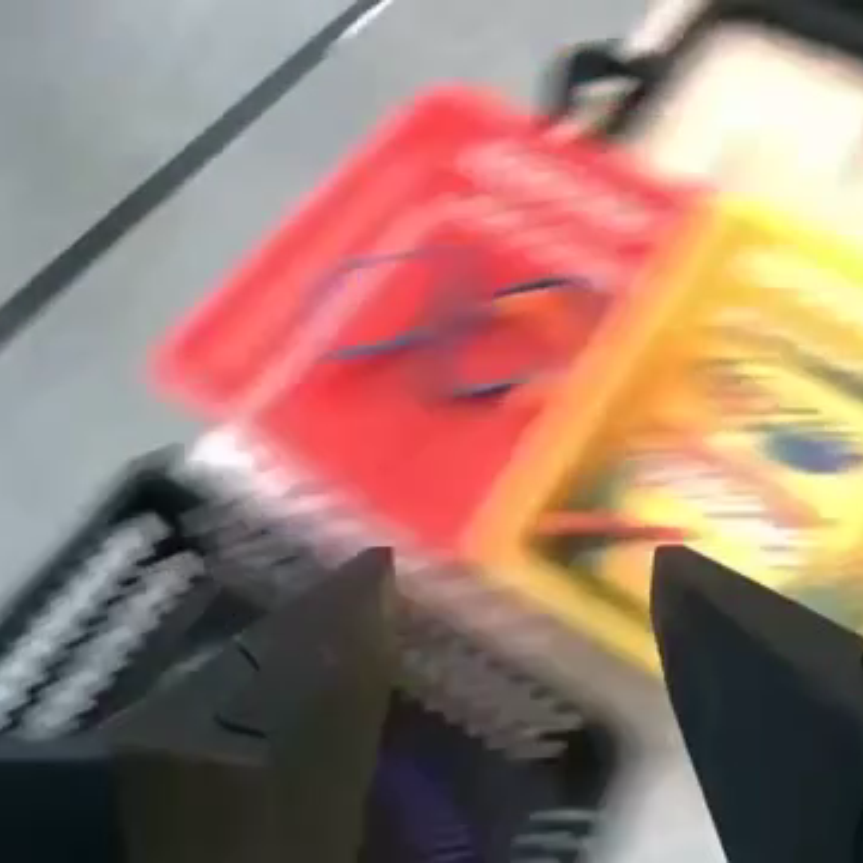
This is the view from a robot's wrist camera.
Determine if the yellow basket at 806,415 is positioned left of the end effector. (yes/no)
no

